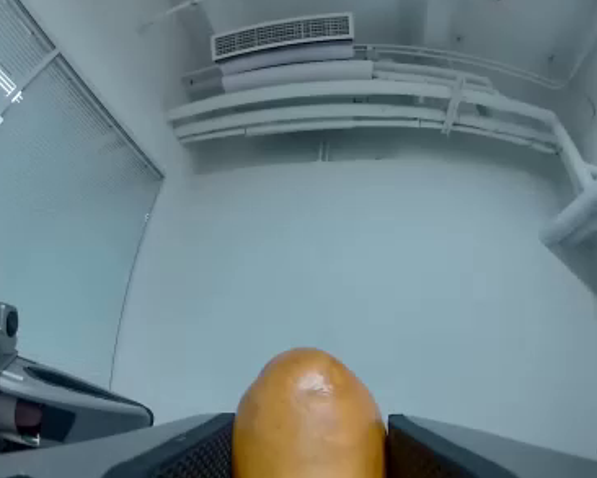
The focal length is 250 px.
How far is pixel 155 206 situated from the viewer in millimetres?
1688

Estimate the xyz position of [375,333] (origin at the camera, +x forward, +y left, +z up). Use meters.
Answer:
(1.234, -0.426, -0.508)

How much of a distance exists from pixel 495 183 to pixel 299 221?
151.8 centimetres

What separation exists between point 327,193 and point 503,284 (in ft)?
4.326

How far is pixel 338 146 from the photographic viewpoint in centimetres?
201.6

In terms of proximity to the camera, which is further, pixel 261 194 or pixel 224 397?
pixel 261 194

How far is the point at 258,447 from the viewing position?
59mm

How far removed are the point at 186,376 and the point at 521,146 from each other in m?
3.206

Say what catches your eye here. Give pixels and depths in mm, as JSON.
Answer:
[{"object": "food", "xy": [310, 452], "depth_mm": 55}]

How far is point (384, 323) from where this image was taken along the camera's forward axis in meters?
1.252

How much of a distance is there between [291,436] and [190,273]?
5.733ft

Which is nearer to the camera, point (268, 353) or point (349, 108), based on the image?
point (268, 353)

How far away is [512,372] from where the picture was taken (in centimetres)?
96.0

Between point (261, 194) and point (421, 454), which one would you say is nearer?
point (421, 454)

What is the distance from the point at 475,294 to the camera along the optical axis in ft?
4.041

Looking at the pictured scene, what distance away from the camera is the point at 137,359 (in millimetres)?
1275

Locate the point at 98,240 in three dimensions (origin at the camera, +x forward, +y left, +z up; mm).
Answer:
(1209, 1124, 42)

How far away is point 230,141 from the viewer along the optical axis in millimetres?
2321
